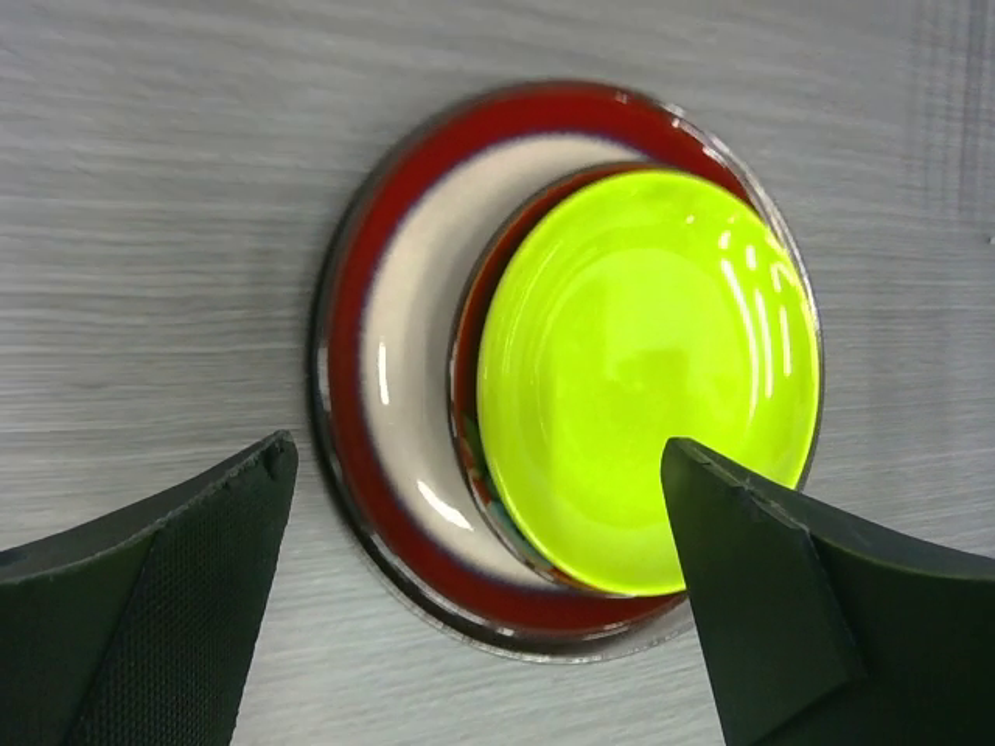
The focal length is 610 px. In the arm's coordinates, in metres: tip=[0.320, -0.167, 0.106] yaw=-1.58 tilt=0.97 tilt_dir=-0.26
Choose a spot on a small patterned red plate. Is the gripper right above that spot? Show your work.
Small patterned red plate: at (467, 373)
Going straight down, the gripper lands at: (420, 438)
Gap right in the image ≈ 0.009 m
Gap up in the image ≈ 0.021 m
Image right, in the arm's axes = (cos(yaw), sin(yaw)) = (cos(-1.58), sin(-1.58)) = (-0.009, -1.000)
Image up, in the arm's axes = (-sin(yaw), cos(yaw)) = (1.000, -0.009)
Move = gap right · image right + gap up · image up = 0.009 · (-0.009, -1.000) + 0.021 · (1.000, -0.009) = (0.021, -0.009) m
Goal = tip + move = (0.320, -0.167) + (0.021, -0.009) = (0.341, -0.176) m
Length of the move = √(0.021² + (-0.009)²) = 0.023 m
Lined up (within 0.02 m)? 0.023 ≥ 0.02, so no
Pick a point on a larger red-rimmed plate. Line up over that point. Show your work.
Larger red-rimmed plate: at (397, 358)
Going straight down, the gripper lands at: (420, 438)
Gap right in the image ≈ -0.008 m
Gap up in the image ≈ 0.028 m
Image right, in the arm's axes = (cos(yaw), sin(yaw)) = (cos(-1.58), sin(-1.58)) = (-0.009, -1.000)
Image up, in the arm's axes = (-sin(yaw), cos(yaw)) = (1.000, -0.009)
Move = gap right · image right + gap up · image up = -0.008 · (-0.009, -1.000) + 0.028 · (1.000, -0.009) = (0.028, 0.008) m
Goal = tip + move = (0.320, -0.167) + (0.028, 0.008) = (0.348, -0.159) m
Length of the move = √(0.028² + 0.008²) = 0.029 m
Already lined up (within 0.02 m)? 0.029 ≥ 0.02, so no
